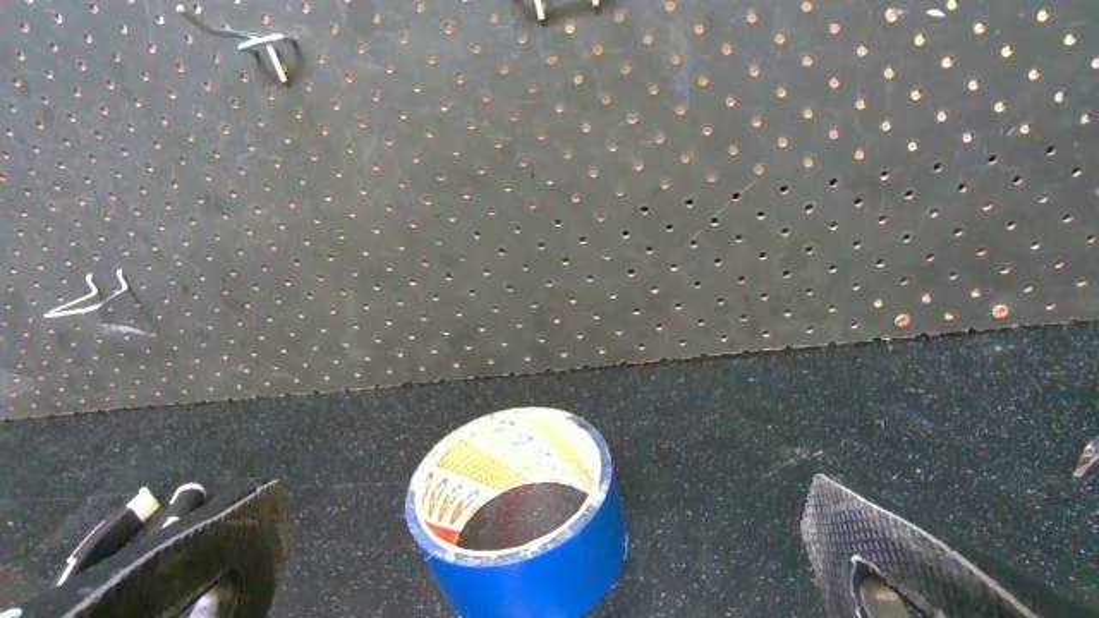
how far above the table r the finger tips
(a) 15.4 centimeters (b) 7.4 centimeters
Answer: (a) 15.4 centimeters
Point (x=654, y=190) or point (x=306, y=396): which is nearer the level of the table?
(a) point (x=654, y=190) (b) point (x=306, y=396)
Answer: (b) point (x=306, y=396)
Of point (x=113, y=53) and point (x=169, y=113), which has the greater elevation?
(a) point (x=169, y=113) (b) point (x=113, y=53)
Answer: (b) point (x=113, y=53)
